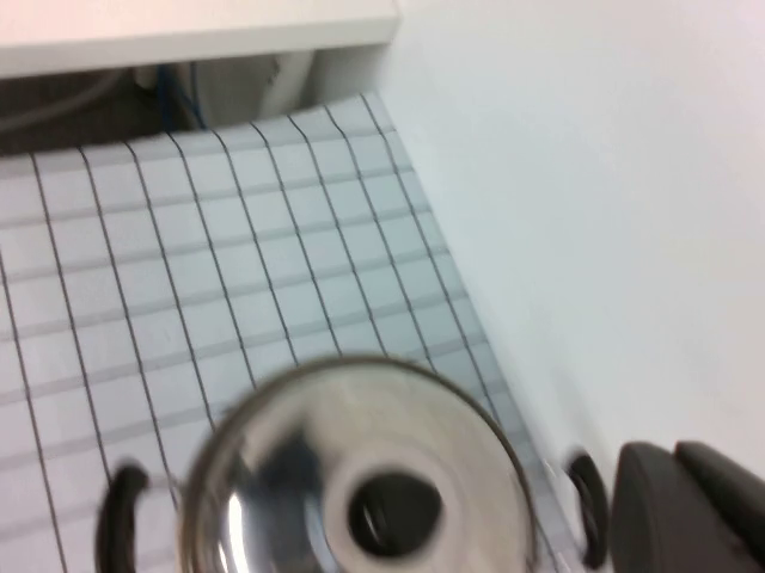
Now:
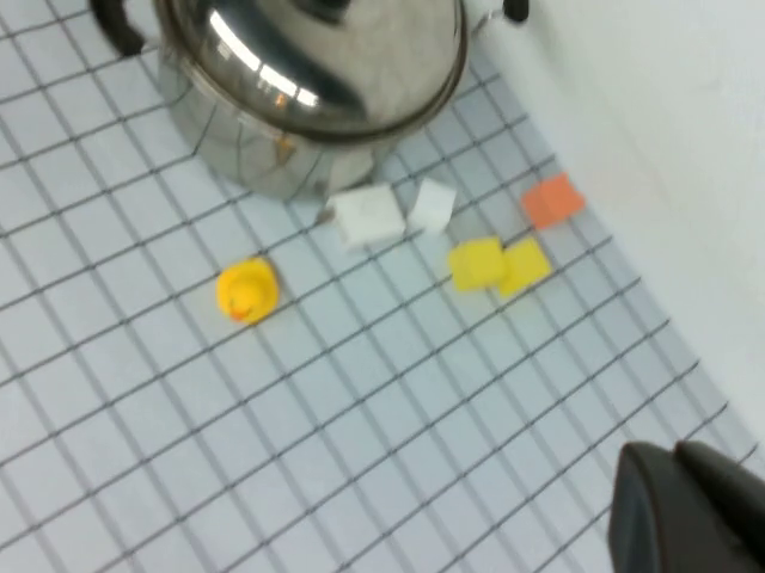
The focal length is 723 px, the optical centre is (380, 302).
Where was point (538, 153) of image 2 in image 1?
out of view
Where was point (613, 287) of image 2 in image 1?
out of view
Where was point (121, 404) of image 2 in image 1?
out of view
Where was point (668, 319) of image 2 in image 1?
out of view
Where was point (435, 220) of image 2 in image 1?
out of view
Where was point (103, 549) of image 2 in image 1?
out of view
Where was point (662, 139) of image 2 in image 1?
out of view
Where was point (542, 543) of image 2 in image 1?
out of view
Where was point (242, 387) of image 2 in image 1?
out of view
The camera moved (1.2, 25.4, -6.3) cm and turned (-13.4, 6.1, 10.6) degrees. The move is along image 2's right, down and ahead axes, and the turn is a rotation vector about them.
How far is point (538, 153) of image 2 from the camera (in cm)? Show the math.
Same point in image 1: out of view, so can't triangulate
Depth: about 72.4 cm
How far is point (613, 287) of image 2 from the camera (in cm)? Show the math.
Same point in image 1: out of view, so can't triangulate
Depth: about 70.9 cm
